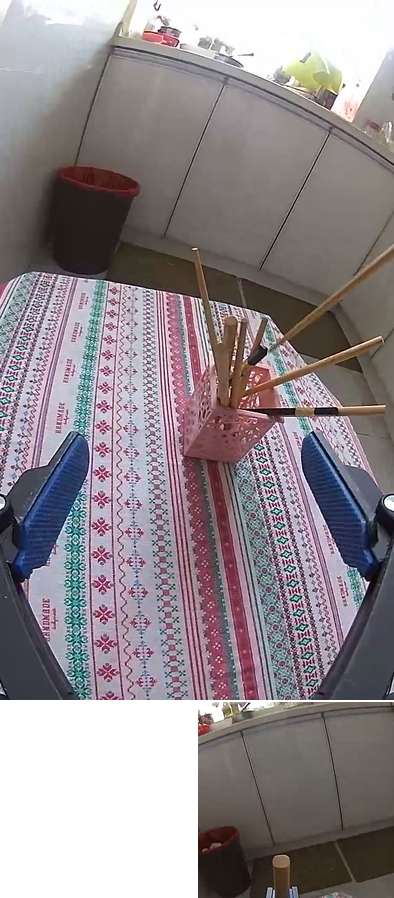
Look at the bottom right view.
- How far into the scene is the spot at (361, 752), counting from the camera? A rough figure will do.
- 1.07 m
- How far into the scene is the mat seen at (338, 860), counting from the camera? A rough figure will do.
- 1.07 m
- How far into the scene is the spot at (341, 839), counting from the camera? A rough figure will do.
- 1.25 m
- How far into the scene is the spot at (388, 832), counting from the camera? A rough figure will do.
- 1.21 m
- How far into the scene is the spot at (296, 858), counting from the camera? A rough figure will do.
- 1.16 m
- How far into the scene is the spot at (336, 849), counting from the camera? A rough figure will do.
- 1.17 m
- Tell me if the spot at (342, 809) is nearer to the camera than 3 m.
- yes
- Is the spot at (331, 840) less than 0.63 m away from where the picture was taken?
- no
